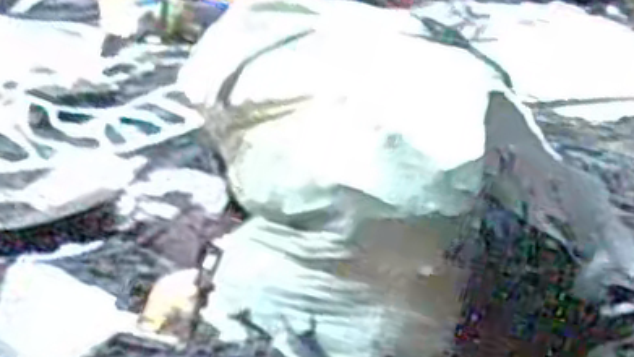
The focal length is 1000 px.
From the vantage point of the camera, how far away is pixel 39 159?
1861mm

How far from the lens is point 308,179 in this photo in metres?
1.34

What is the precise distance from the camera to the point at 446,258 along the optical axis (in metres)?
1.25

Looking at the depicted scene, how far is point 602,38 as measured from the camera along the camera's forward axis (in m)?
2.76

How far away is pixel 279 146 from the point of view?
1.46m

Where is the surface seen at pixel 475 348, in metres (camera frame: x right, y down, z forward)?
(0.197, 0.210, 1.239)

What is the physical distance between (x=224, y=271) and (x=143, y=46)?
1169mm

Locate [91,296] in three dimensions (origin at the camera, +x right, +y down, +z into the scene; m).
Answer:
(-0.303, 0.158, 1.392)

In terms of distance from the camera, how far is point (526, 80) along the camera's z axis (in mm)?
2563

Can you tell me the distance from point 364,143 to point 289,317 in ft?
0.81

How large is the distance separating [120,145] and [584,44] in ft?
4.62

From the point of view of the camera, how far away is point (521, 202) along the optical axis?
4.077ft

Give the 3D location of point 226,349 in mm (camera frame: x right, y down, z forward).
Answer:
(-118, 224, 1345)

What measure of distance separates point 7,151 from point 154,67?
46.6cm

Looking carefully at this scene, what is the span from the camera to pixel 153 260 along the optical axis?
1.57 metres

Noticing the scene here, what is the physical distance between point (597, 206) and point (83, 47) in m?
1.41

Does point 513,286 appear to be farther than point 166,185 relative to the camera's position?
No

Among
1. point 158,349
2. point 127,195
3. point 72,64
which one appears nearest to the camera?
point 158,349

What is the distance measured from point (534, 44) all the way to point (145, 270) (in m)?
1.54

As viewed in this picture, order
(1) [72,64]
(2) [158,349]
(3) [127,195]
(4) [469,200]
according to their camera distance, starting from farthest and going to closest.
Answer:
1. (1) [72,64]
2. (3) [127,195]
3. (2) [158,349]
4. (4) [469,200]

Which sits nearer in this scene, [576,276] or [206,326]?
[576,276]

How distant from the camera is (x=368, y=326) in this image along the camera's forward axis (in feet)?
4.14

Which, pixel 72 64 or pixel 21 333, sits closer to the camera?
pixel 21 333
